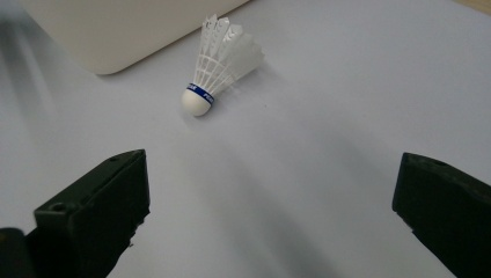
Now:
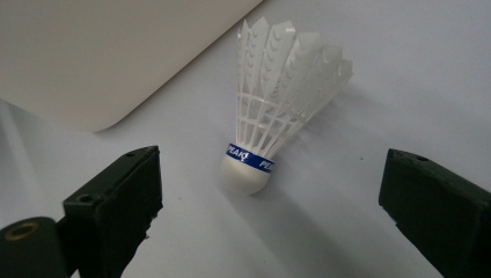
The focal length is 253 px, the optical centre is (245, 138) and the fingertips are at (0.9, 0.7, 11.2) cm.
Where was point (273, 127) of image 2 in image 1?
[214, 76]
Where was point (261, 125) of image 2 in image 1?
[207, 72]
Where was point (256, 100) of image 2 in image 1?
[206, 58]
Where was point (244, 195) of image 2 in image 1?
[193, 116]
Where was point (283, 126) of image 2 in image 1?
[220, 76]
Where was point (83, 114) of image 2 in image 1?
[98, 56]
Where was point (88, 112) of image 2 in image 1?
[101, 56]
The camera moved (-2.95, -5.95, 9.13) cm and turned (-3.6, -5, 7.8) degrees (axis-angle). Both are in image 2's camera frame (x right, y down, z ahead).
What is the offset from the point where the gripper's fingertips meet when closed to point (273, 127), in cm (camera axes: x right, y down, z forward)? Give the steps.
In image 1: (214, 76)
Lens distortion: small
With the camera's turn undone = (214, 76) rotated by (3.6, 5, -7.8) degrees = (227, 63)
Shift in y = 63 - 127 = -64 px
Pixels from centre = 63 - 138 = -75 px
Depth = (focal length · move down - pixels from centre · move ahead) / shift = (253 · (-5.95) - (-75) · 9.13) / (-64) = (-1505.35 - (-684.75)) / (-64) = -820.6 / (-64) = 12.8 cm
Right of the camera = (x - centre x) · depth / focal length = (273 - 245) · 12.8 / 253 = 1.4 cm
Down from the camera = (y - centre y) · depth / focal length = (127 - 138) · 12.8 / 253 = -0.6 cm
From the fingertips = (right, down, depth) - fingertips = (1.4, -0.6, 12.8) - (0.9, 0.7, 11.2) = (0.5, -1.3, 1.6) cm
Would the fingertips close on that exact spot? no
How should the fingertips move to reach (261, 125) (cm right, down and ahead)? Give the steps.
In image 1: (207, 72)
Lens distortion: small
With the camera's turn undone = (207, 72) rotated by (3.6, 5, -7.8) degrees = (219, 60)
Shift in y = 60 - 125 = -65 px
Pixels from centre = 60 - 138 = -78 px
Depth = (focal length · move down - pixels from centre · move ahead) / shift = (253 · (-5.95) - (-78) · 9.13) / (-65) = (-1505.35 - (-712.14)) / (-65) = -793.21 / (-65) = 12.2 cm
Right of the camera = (x - centre x) · depth / focal length = (261 - 245) · 12.2 / 253 = 0.8 cm
Down from the camera = (y - centre y) · depth / focal length = (125 - 138) · 12.2 / 253 = -0.6 cm
From the fingertips = (right, down, depth) - fingertips = (0.8, -0.6, 12.2) - (0.9, 0.7, 11.2) = (-0.1, -1.3, 1.0) cm
Would the fingertips close on that exact spot? maybe
